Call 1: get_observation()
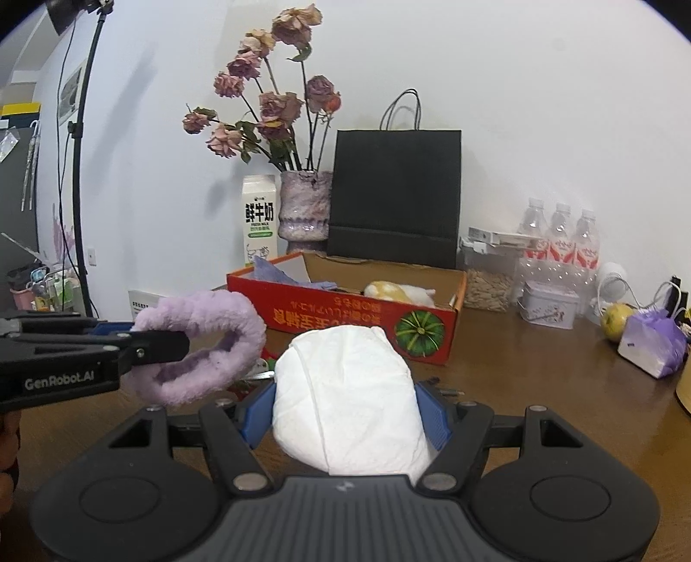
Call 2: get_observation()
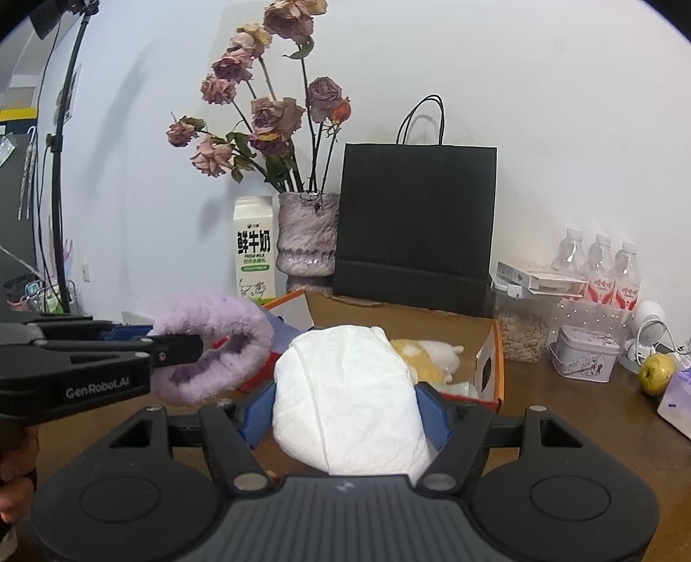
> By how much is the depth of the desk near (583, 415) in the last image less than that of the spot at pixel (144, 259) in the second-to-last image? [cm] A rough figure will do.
72 cm
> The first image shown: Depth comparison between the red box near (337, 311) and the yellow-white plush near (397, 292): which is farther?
the yellow-white plush
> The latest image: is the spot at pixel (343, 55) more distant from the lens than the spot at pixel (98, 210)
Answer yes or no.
no
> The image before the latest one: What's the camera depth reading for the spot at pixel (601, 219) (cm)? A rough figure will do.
50 cm
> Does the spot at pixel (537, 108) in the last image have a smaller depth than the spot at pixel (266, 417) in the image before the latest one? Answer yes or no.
no
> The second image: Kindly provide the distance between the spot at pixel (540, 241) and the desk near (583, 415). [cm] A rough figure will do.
32 cm
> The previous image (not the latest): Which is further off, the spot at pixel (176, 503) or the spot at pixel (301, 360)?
the spot at pixel (301, 360)
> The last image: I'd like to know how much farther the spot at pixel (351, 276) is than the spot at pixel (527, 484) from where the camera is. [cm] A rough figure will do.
48 cm
